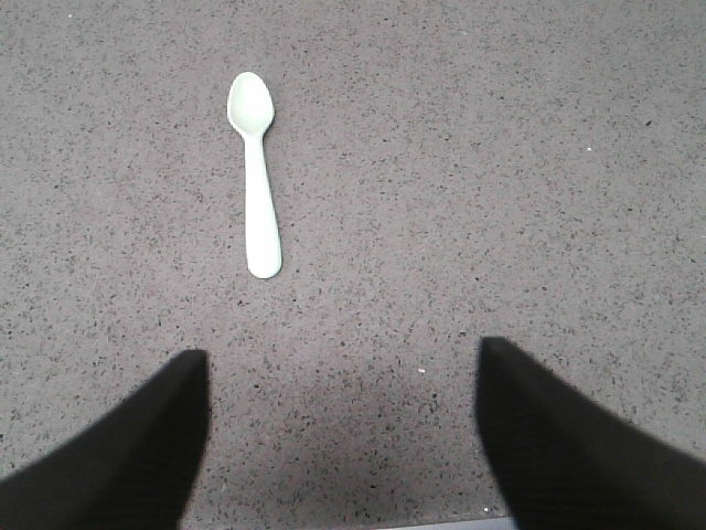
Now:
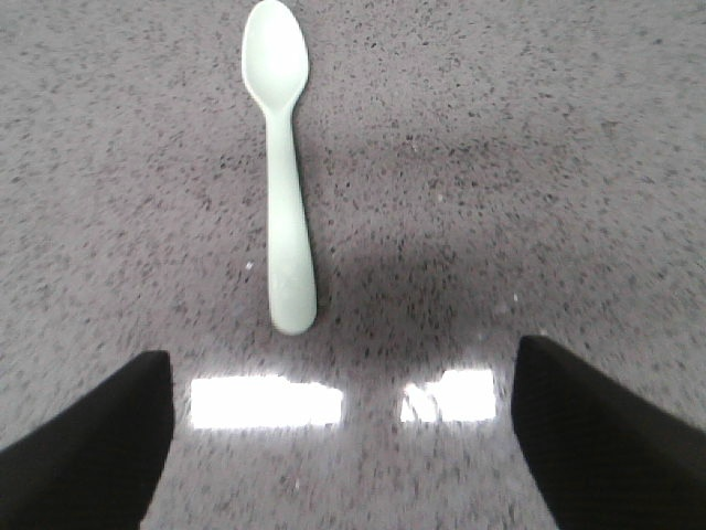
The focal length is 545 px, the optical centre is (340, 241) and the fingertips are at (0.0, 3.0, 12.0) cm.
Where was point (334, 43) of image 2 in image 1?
[291, 101]
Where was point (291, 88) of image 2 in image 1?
[261, 124]
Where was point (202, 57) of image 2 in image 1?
[199, 110]
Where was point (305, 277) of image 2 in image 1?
[272, 237]
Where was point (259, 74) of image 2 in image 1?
[240, 115]
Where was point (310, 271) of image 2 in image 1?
[276, 234]
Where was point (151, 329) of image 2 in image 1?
[154, 283]
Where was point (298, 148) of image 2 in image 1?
[267, 161]
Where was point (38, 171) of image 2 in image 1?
[73, 181]
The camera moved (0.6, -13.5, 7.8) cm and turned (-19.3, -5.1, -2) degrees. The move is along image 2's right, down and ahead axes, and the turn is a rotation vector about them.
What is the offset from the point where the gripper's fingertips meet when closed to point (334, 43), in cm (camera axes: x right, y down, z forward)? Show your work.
Match in image 1: (291, 101)
Lens distortion: small
With the camera's turn undone = (291, 101) rotated by (19.3, 5.1, 2) degrees = (345, -123)
Shift in y = -123 − 43 = -166 px
Pixels from centre = -123 − 241 = -364 px
Depth = (focal length × move down − pixels from centre × move ahead) ÷ shift = (545 × (-13.5) − (-364) × 7.8) ÷ (-166) = (-7357.5 − (-2839.2)) ÷ (-166) = -4518.3 ÷ (-166) = 27.2 cm
Right of the camera = (x − centre x) × depth ÷ focal length = (334 − 340) × 27.2 ÷ 545 = -0.3 cm
Down from the camera = (y − centre y) × depth ÷ focal length = (43 − 241) × 27.2 ÷ 545 = -9.9 cm
From the fingertips = (right, down, depth) − fingertips = (-0.3, -9.9, 27.2) − (0.0, 3.0, 12.0) = (-0.3, -12.9, 15.2) cm
Would the fingertips close on that exact spot? no
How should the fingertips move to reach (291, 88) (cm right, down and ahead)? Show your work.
Match in image 1: (261, 124)
Lens distortion: small
With the camera's turn undone = (261, 124) rotated by (19.3, 5.1, 2) degrees = (311, -92)
Shift in y = -92 − 88 = -180 px
Pixels from centre = -92 − 241 = -333 px
Depth = (focal length × move down − pixels from centre × move ahead) ÷ shift = (545 × (-13.5) − (-333) × 7.8) ÷ (-180) = (-7357.5 − (-2597.4)) ÷ (-180) = -4760.1 ÷ (-180) = 26.4 cm
Right of the camera = (x − centre x) × depth ÷ focal length = (291 − 340) × 26.4 ÷ 545 = -2.4 cm
Down from the camera = (y − centre y) × depth ÷ focal length = (88 − 241) × 26.4 ÷ 545 = -7.4 cm
From the fingertips = (right, down, depth) − fingertips = (-2.4, -7.4, 26.4) − (0.0, 3.0, 12.0) = (-2.4, -10.4, 14.4) cm
Would the fingertips close on that exact spot? no
